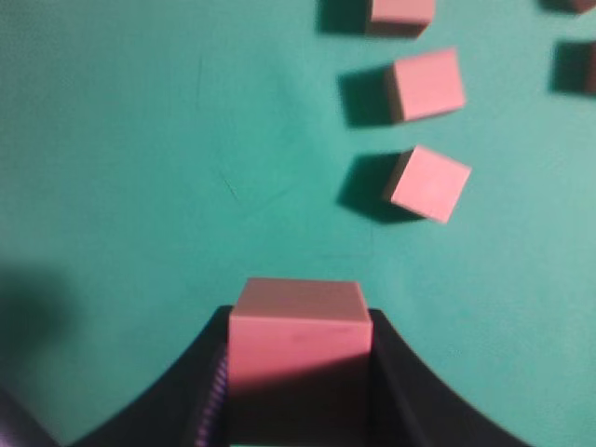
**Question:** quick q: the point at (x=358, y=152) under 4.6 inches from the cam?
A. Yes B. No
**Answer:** B

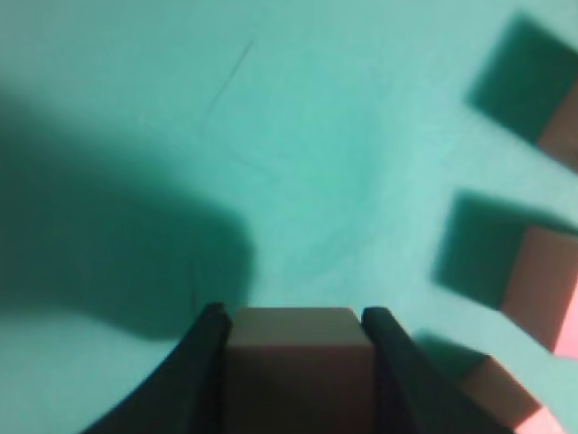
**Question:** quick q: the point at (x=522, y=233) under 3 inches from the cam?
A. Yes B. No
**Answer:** B

